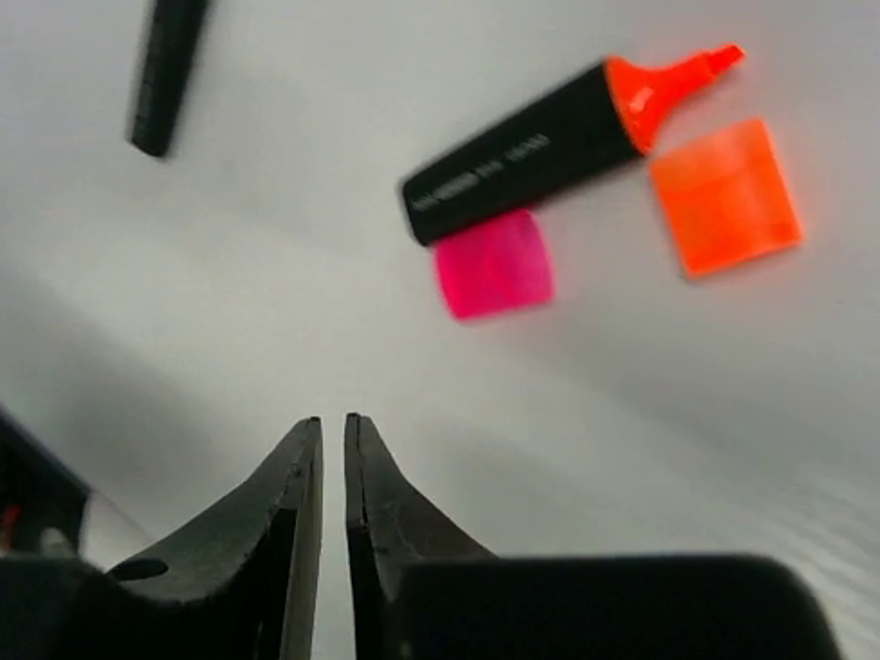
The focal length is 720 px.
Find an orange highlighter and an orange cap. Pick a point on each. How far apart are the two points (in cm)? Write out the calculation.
Orange highlighter: pixel (601, 119), depth ≈ 17.9 cm
Orange cap: pixel (722, 192), depth ≈ 16.6 cm
Difference in the image plane ≈ 3.2 cm
Depth difference = 17.9 - 16.6 = 1.3 cm
Straight-line distance = √(difference in the image plane² + depth difference²) = √(3.2² + 1.3²) = 3.5 cm
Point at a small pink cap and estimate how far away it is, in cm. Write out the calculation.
Pixel: (493, 265)
Opposite edges: (438, 277), (547, 253)
Size in pixels = √((547 - 438)² + (277 - 253)²) = 112 px
Real size ≈ 3.3 cm
Depth = focal length × real size / size in pixels = 720 × 3.3 / 112 = 21.2 cm
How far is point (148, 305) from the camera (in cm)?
33.6
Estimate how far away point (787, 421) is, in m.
0.172
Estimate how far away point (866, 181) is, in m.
0.158
